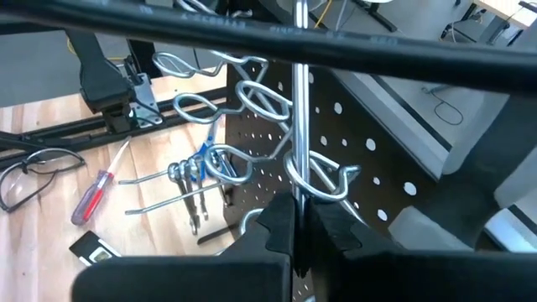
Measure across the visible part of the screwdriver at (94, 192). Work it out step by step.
Physical size ≈ 20.8 cm
Endpoints: (75, 225), (128, 136)
Size in pixels = √((128 - 75)² + (225 - 136)²) = 104 px
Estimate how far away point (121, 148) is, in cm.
58.2
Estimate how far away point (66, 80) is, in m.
1.697
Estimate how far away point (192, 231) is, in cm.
50.0
